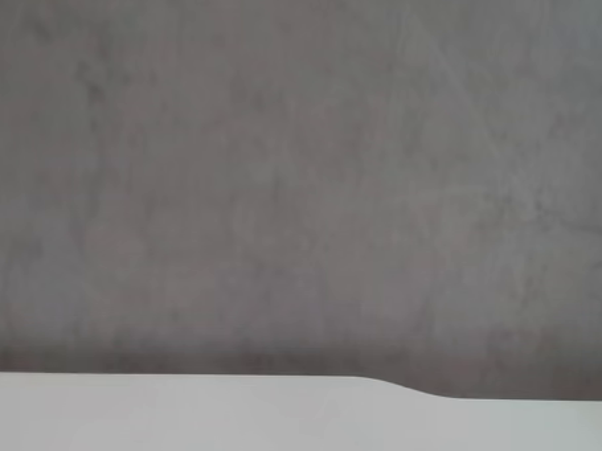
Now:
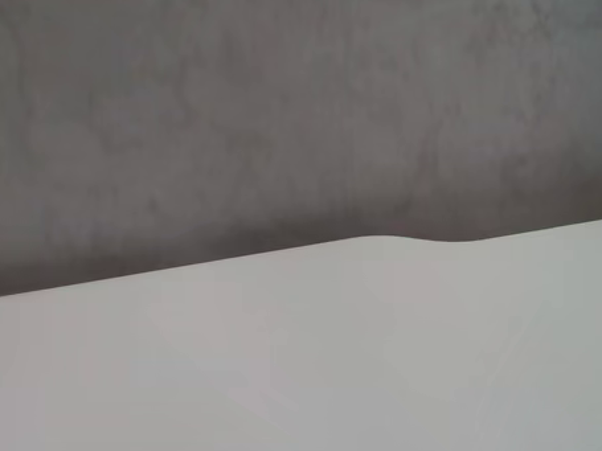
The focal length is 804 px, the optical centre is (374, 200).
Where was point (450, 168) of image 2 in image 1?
[443, 329]
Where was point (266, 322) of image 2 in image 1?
[259, 434]
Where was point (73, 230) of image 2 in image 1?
[99, 323]
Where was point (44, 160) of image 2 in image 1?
[92, 256]
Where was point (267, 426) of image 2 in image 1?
out of view
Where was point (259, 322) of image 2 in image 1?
[253, 433]
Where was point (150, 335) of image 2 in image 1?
[152, 426]
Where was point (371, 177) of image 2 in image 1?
[372, 324]
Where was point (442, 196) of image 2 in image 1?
[432, 354]
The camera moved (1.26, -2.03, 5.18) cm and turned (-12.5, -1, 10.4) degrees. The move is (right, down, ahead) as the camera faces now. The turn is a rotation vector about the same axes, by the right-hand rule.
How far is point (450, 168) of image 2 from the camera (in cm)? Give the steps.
Match in image 1: (443, 329)
Lens distortion: small
With the camera's turn undone = (443, 329) rotated by (12.5, 1, -10.4) degrees = (463, 138)
Disparity in y = 138 − 168 = -30 px
Pixels from centre = 138 − 200 = -62 px
Depth = (focal length × move down − pixels from centre × move ahead) ÷ disparity = (804 × (-2.03) − (-62) × 5.18) ÷ (-30) = (-1632.12 − (-321.16)) ÷ (-30) = -1310.96 ÷ (-30) = 43.7 cm
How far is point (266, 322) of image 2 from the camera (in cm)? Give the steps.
Match in image 1: (259, 434)
Lens distortion: small
With the camera's turn undone = (259, 434) rotated by (12.5, 1, -10.4) degrees = (304, 268)
Disparity in y = 268 − 322 = -54 px
Pixels from centre = 268 − 200 = 68 px
Depth = (focal length × move down − pixels from centre × move ahead) ÷ disparity = (804 × (-2.03) − 68 × 5.18) ÷ (-54) = (-1632.12 − 352.24) ÷ (-54) = -1984.36 ÷ (-54) = 36.7 cm
